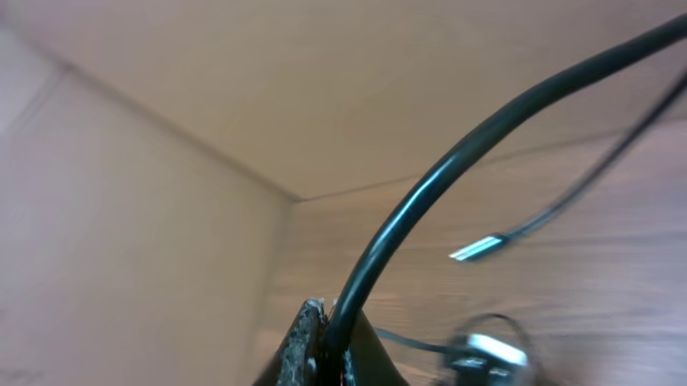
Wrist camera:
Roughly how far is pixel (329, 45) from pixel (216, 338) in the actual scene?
77.6 cm

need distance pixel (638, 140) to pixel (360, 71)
41.2 cm

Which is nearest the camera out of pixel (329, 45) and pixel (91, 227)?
Pixel (329, 45)

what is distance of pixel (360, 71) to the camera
53.4 cm

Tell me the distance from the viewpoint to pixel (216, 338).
89.8 cm

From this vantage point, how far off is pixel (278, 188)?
105.6 cm

